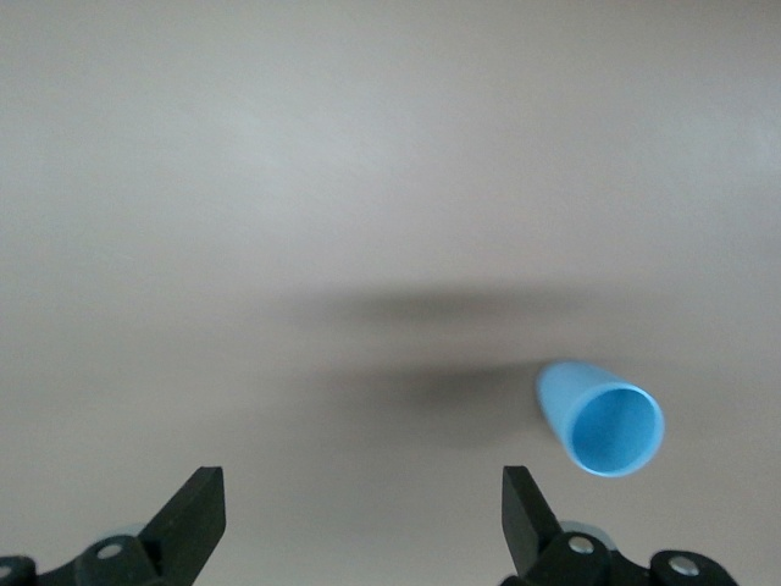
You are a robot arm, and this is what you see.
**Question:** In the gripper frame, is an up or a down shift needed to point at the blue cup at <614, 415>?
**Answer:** down

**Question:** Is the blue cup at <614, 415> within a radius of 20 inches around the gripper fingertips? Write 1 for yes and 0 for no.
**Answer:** 1

